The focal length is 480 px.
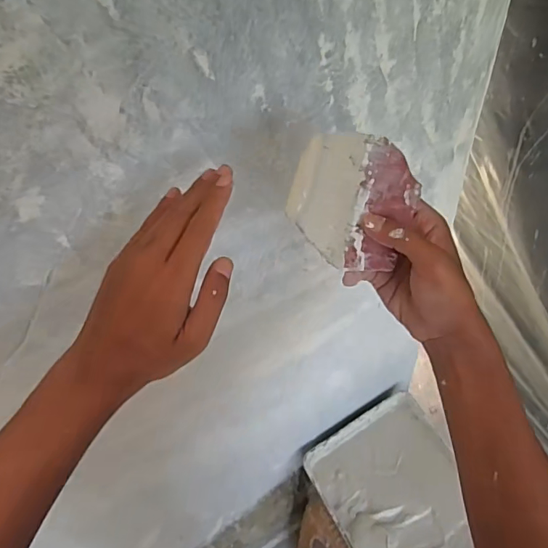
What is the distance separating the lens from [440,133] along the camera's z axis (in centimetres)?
56.4

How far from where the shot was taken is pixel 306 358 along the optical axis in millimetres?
797

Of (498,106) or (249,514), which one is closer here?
(498,106)

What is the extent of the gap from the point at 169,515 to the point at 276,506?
1.205 ft

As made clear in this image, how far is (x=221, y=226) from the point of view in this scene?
1.609 feet

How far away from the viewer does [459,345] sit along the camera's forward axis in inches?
13.77

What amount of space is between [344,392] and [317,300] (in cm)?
34.4

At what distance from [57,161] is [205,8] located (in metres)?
0.155

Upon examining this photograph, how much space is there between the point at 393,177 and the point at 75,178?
24.2cm

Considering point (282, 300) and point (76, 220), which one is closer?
point (76, 220)

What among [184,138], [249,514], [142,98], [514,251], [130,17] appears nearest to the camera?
[130,17]

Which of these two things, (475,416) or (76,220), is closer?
(475,416)

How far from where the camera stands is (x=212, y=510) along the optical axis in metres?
0.982

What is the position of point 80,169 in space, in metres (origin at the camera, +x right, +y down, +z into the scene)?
(-0.144, -0.081, 0.380)

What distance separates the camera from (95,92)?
1.136 feet

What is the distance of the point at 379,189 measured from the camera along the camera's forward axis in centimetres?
34.7

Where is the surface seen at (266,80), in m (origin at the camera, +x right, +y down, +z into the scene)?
(-0.006, -0.166, 0.402)

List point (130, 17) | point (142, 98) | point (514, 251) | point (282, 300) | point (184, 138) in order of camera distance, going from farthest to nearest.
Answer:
point (514, 251), point (282, 300), point (184, 138), point (142, 98), point (130, 17)

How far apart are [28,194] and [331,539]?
2.933 feet

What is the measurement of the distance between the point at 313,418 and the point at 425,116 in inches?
24.88

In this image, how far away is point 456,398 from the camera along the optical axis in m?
0.366

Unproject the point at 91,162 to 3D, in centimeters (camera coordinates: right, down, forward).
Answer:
(-13.6, -8.6, 38.1)

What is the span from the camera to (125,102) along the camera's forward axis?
36.1 centimetres
